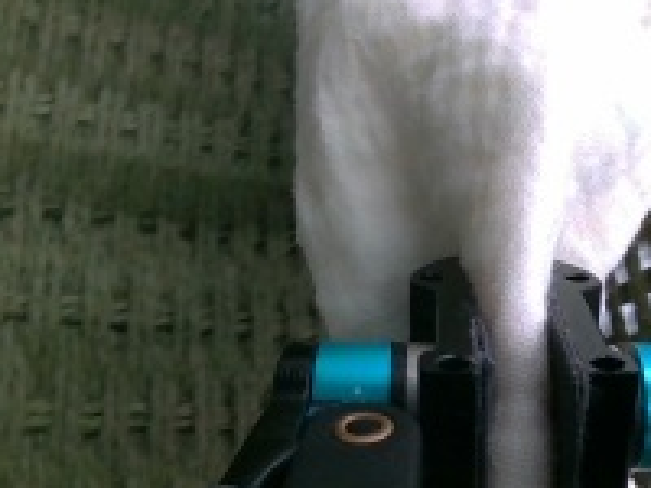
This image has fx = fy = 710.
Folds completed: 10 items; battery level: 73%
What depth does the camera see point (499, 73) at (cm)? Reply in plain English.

The camera is separated from point (499, 73) by 10 cm.

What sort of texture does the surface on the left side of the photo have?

It has a woven texture, with rows of small raised strands.

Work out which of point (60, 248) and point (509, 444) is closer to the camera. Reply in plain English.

Measured from the camera, the closer of point (60, 248) and point (509, 444) is point (509, 444).

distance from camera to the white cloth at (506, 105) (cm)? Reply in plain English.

The z-distance from the camera to the white cloth at (506, 105) is 10 cm.

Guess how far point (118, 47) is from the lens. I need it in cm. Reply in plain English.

Point (118, 47) lies at roughly 21 cm from the camera.

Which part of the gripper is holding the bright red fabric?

The fabric is white, not red, and it is held between the gripper's two black jaws.

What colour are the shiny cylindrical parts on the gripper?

They are bright turquoise blue.

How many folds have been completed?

10 items

